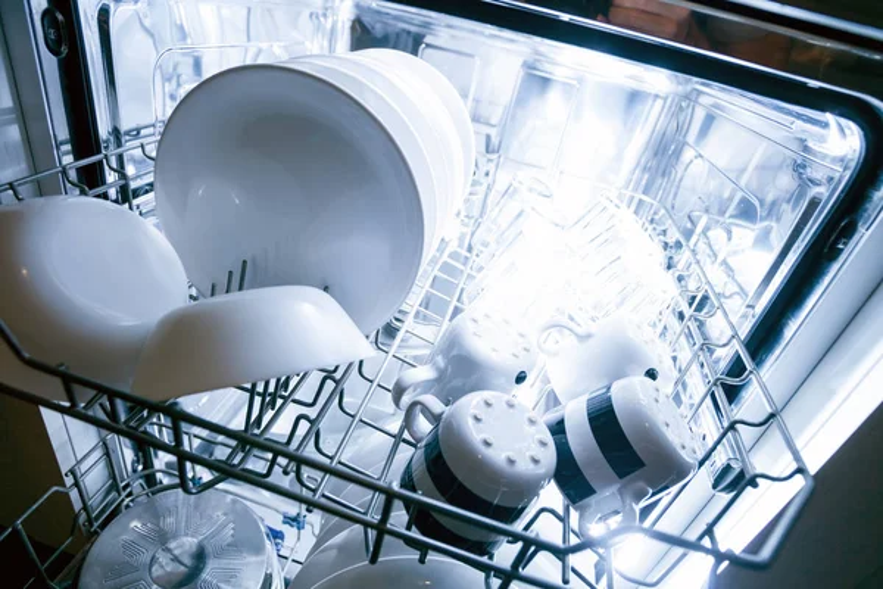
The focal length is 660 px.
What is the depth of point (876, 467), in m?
0.38
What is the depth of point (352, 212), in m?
0.50
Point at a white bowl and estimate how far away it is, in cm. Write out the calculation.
Pixel: (292, 189)
Edges: (168, 121), (421, 256)
Span in pixels = sqrt((421 - 168)^2 + (256 - 121)^2) = 287 px
True span ≈ 22.0 cm
Depth = focal length * true span / span in pixels = 660 * 22.0 / 287 = 50.6 cm
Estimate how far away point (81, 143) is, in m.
0.57
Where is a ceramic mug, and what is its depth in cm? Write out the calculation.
Pixel: (620, 448)
Edges: (559, 489), (677, 410)
Span in pixels = sqrt((677 - 559)^2 + (489 - 410)^2) = 142 px
True span ≈ 8.7 cm
Depth = focal length * true span / span in pixels = 660 * 8.7 / 142 = 40.4 cm
